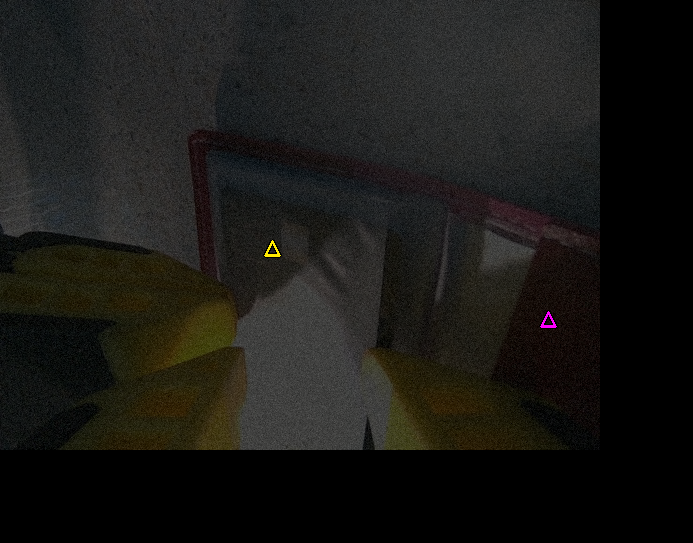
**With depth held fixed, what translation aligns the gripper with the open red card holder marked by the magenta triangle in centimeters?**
Right: 4.3 cm, up: 2.9 cm

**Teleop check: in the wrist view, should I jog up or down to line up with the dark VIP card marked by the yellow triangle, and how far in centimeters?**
Up: 1.7 cm

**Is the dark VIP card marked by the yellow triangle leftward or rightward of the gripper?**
Left

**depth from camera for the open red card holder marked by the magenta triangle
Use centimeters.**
6.5 cm

